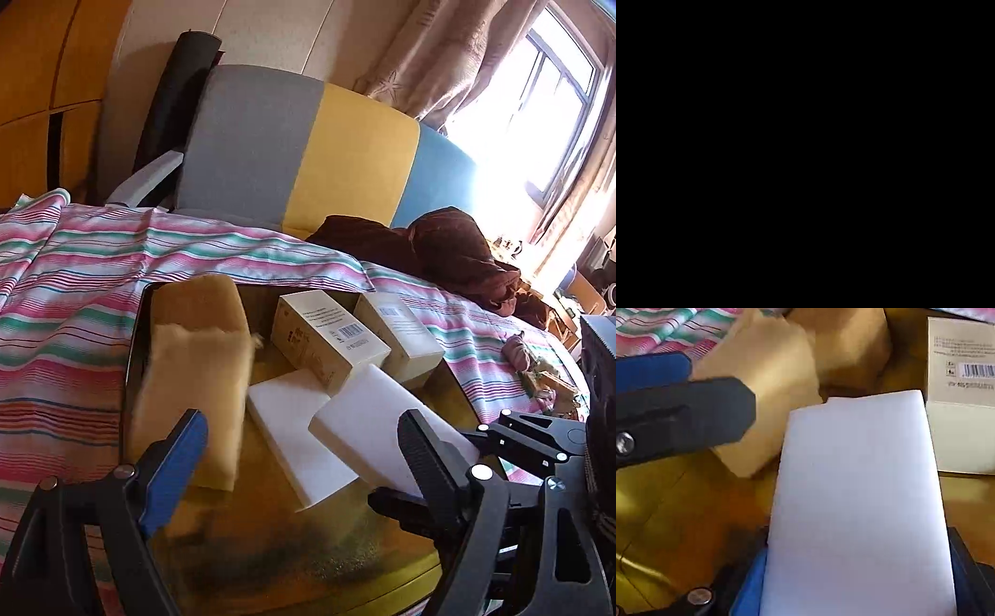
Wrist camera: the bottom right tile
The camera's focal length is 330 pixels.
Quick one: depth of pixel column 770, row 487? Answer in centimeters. The depth is 21.8cm.
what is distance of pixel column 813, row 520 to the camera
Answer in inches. The depth is 4.2in.
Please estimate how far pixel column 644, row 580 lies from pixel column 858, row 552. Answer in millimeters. About 176mm, straight-line.
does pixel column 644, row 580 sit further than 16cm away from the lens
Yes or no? Yes.
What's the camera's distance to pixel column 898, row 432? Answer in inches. Depth: 4.6in.
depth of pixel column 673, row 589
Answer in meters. About 0.193m from the camera.
